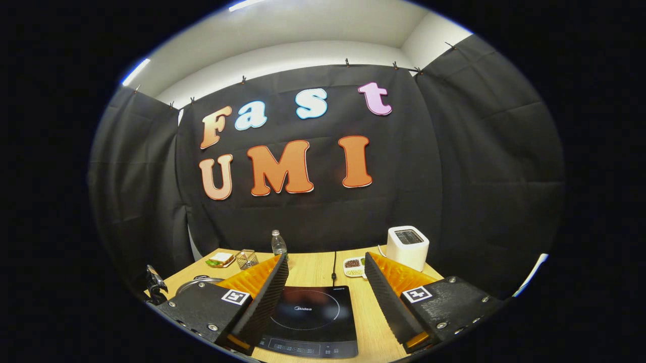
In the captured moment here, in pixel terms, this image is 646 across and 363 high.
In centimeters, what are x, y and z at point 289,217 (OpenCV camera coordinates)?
(-18.5, 19.9, 85.6)

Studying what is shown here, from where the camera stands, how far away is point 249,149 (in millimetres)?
873

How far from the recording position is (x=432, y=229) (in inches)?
31.19

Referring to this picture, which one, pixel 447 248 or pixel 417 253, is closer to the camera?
pixel 417 253

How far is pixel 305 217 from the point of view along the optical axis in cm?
85.0

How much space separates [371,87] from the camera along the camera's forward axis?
0.839 m

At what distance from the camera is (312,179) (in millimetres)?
848

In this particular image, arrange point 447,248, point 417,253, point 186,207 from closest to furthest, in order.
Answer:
point 417,253 < point 447,248 < point 186,207

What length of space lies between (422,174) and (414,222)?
31.6cm

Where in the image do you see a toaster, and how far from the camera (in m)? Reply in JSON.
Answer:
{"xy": [408, 247], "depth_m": 0.425}

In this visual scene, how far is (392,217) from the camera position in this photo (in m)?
0.816

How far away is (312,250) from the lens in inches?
33.41

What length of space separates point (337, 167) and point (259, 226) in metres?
0.592

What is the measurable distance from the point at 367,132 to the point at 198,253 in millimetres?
1539

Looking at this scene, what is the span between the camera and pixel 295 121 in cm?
86.4

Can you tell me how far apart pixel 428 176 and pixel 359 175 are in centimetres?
42.1

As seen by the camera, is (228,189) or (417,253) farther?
(228,189)

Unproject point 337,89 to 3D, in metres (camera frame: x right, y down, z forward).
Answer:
(0.088, -0.687, 0.849)
